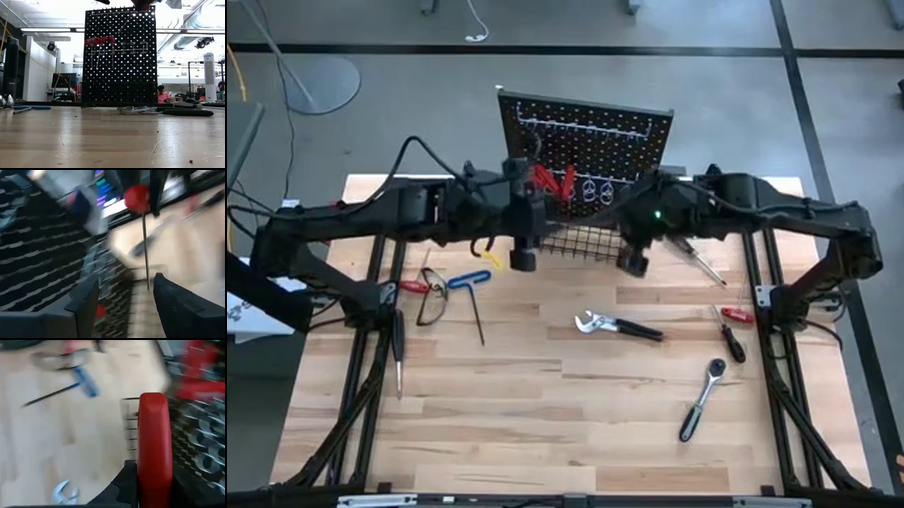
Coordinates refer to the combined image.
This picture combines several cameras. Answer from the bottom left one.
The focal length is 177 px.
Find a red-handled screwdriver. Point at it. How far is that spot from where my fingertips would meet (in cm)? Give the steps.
Where the fingertips would meet: at (150, 467), depth ≈ 10.9 cm
Red-handled screwdriver: at (151, 437), depth ≈ 7.6 cm
Forward = object depth − fingertip depth = 7.6 − 10.9 = -3.3 cm
Right of the fingertips ≈ -0.3 cm
Down from the fingertips ≈ -1.9 cm
Distance = √(forward² + right² + down²) = √((-3.3)² + (-0.3)² + (-1.9)²) = 3.8 cm
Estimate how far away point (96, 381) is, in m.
0.503
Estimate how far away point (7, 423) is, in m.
0.405
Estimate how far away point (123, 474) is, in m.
0.083
